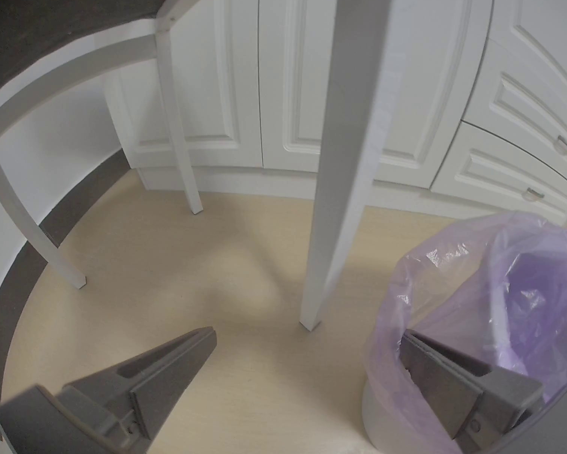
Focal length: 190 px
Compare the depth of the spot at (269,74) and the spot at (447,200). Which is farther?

spot at (447,200)

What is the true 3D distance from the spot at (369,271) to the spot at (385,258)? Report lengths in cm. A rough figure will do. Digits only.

5

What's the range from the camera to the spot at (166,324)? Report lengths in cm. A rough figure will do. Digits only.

27

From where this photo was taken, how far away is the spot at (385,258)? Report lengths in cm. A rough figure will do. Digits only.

36

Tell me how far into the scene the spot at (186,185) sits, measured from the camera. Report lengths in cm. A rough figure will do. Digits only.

40

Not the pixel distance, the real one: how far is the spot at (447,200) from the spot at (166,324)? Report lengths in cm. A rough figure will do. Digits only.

68

